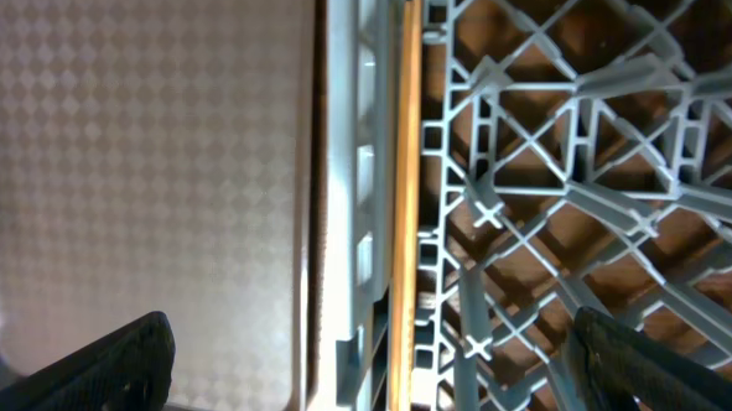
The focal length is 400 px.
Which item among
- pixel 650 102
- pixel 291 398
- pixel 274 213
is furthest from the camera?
pixel 291 398

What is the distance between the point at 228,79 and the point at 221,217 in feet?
0.299

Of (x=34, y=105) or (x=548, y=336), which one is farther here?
(x=34, y=105)

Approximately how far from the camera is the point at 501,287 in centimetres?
24.7

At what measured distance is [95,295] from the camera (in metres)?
0.309

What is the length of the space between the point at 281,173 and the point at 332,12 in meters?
0.134

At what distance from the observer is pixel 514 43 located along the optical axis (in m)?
0.213

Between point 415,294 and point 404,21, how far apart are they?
0.158 m

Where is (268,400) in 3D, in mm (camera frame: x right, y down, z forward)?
(-71, 142, 293)

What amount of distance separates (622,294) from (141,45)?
0.336 metres

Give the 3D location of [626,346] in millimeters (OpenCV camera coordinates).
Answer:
(49, 27, 76)

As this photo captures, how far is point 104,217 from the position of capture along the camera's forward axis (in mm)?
293

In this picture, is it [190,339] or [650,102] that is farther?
[190,339]

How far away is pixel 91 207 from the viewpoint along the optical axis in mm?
294

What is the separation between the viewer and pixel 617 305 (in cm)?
23.3

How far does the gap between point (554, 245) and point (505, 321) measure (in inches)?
2.12

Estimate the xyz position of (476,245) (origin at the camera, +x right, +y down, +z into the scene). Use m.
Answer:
(0.067, 0.024, 0.247)

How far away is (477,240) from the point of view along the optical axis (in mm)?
246

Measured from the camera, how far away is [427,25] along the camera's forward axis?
0.697 feet

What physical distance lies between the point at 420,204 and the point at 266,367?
6.39 inches

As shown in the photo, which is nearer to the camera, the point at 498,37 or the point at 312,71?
the point at 498,37

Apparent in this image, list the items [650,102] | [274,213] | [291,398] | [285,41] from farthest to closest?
[291,398], [274,213], [285,41], [650,102]

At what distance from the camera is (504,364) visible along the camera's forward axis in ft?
0.844
